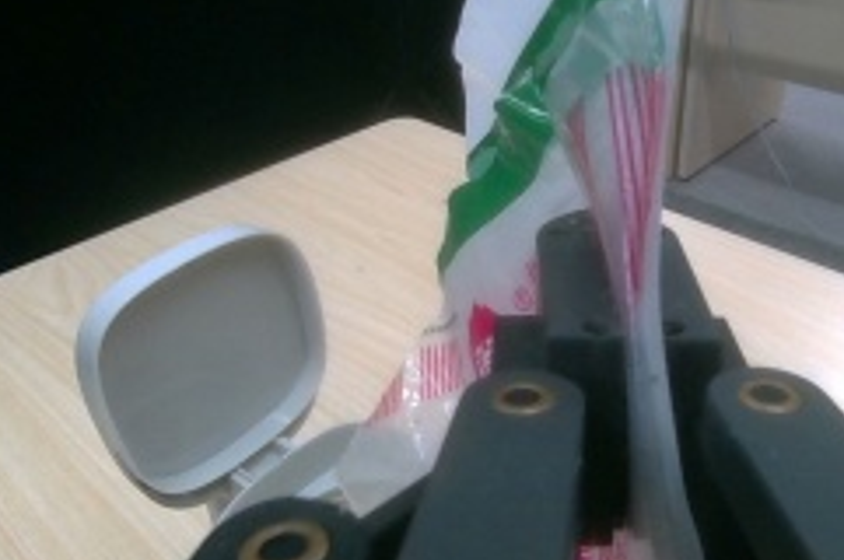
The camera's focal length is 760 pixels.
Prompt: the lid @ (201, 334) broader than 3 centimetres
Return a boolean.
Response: true

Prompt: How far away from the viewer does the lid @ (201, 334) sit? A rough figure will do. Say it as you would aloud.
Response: twenty-three centimetres

